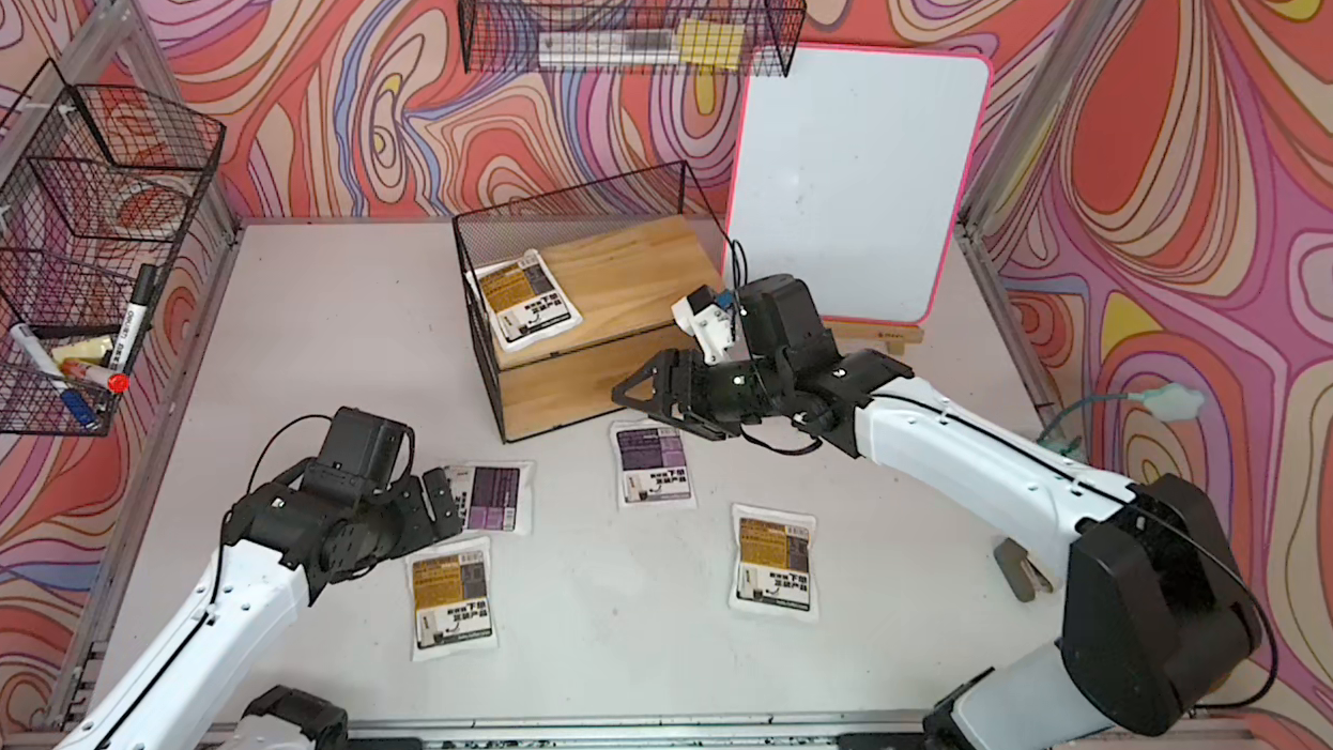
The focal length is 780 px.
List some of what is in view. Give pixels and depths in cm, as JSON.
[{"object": "yellow sponge in basket", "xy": [728, 42], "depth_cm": 92.6}, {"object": "white eraser in basket", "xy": [631, 45], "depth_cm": 84.1}]
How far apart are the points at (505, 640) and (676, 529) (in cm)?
22.9
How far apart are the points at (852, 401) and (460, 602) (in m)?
0.482
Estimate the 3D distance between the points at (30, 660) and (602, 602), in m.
0.598
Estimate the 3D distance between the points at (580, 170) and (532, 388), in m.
0.369
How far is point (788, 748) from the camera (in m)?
0.779
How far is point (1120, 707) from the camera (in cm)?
46.0
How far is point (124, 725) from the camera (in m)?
0.437
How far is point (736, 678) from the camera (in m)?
0.820
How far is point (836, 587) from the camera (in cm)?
86.1
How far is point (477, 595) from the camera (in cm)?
85.3
